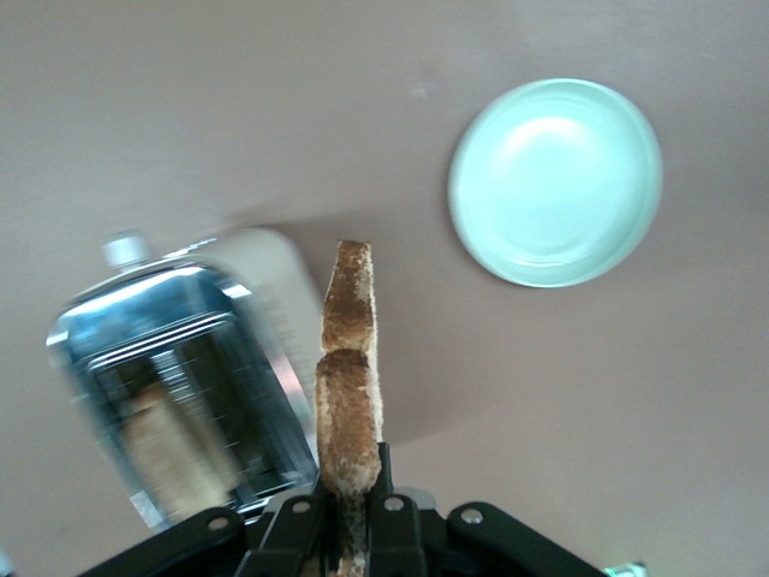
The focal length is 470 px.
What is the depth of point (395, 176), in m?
0.471
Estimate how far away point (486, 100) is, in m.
0.453
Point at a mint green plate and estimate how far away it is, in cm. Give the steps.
Position in the image: (556, 179)
Edge pixels: (555, 79), (555, 286)
Size in pixels = 286 − 79 = 207 px
Actual size ≈ 20.0 cm
Distance = focal length × actual size / size in pixels = 470 × 20.0 / 207 = 45.4 cm
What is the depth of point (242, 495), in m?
0.362
